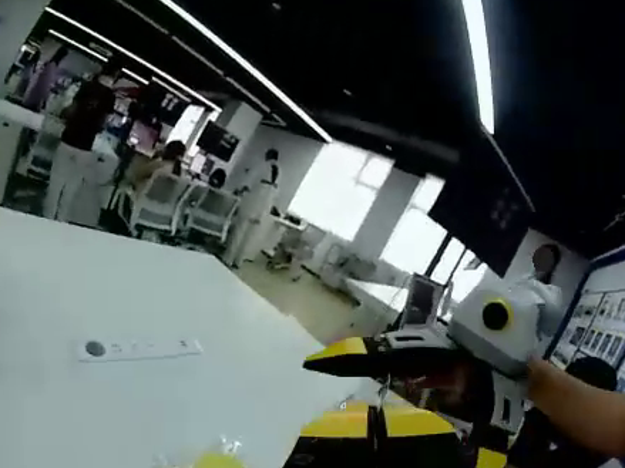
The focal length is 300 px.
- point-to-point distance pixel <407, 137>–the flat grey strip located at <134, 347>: 4.45 meters
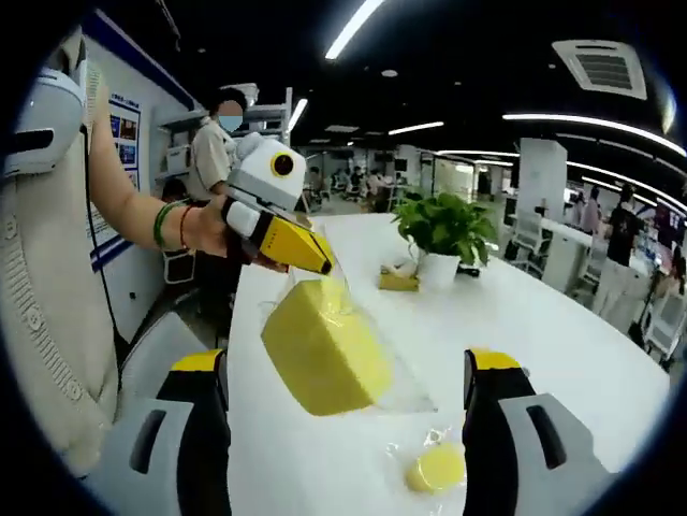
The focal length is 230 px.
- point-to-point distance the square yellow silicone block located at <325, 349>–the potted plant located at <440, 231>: 0.56 meters
